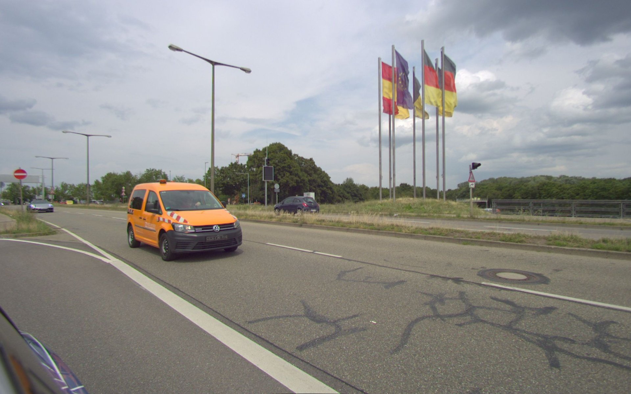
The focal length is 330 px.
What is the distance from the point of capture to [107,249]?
374 inches

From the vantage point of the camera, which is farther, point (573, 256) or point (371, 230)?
point (371, 230)

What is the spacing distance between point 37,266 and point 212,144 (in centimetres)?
1480

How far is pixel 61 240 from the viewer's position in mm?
11770

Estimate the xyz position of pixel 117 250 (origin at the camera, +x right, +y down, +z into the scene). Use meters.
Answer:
(-5.44, 1.49, 9.25)

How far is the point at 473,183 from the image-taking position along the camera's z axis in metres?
21.2

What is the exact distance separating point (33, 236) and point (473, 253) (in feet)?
49.3

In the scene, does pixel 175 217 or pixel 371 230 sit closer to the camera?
pixel 175 217

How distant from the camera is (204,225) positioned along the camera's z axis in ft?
27.3

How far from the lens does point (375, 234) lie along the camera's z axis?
426 inches

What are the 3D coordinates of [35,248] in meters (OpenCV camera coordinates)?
(-8.48, 1.57, 10.10)

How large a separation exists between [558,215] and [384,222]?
16184 millimetres

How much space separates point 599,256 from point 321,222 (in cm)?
929

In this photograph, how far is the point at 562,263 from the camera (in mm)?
6287

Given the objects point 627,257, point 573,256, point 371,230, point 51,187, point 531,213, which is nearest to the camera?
point 627,257

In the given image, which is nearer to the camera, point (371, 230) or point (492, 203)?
point (371, 230)

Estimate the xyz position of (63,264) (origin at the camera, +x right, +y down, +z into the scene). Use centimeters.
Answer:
(-561, 152, 744)

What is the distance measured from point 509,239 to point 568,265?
74.7 inches

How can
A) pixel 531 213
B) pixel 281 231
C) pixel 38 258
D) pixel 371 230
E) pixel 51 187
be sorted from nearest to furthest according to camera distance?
pixel 38 258, pixel 371 230, pixel 281 231, pixel 531 213, pixel 51 187

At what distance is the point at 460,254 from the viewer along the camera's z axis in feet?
24.6

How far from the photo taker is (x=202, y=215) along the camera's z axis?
341 inches

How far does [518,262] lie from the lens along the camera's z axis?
21.5 feet

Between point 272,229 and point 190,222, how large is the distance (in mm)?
5814
